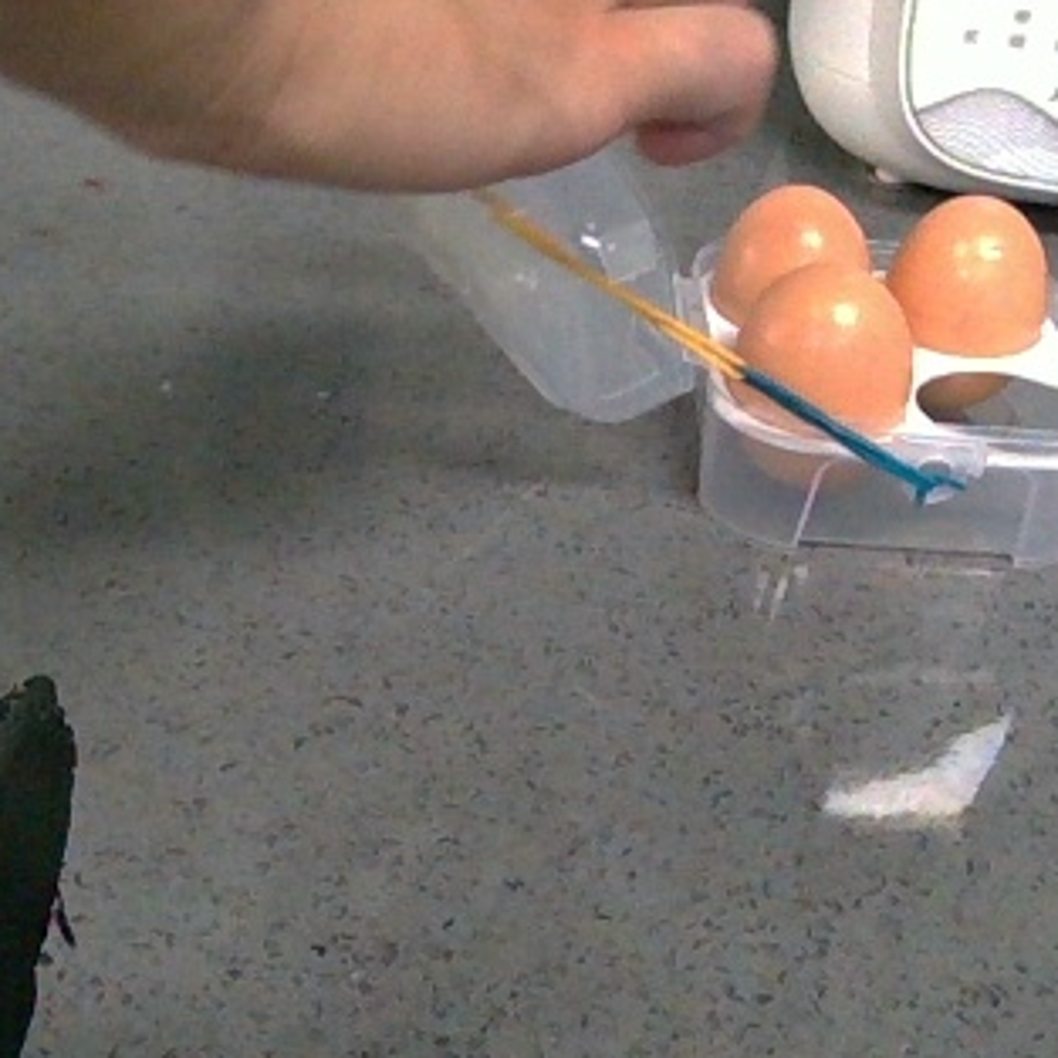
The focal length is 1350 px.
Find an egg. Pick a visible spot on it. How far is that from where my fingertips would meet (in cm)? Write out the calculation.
Where the fingertips would meet: at (617, 731), depth ≈ 10.2 cm
Egg: at (796, 224), depth ≈ 34.0 cm
Forward = object depth - fingertip depth = 34.0 - 10.2 = 23.8 cm
Right of the fingertips ≈ 6.6 cm
Down from the fingertips ≈ -7.7 cm
Total distance = √(forward² + right² + down²) = √(23.8² + 6.6² + (-7.7)²) = 25.9 cm
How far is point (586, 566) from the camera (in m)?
0.315
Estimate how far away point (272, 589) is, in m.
0.303
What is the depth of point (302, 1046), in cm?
20.9
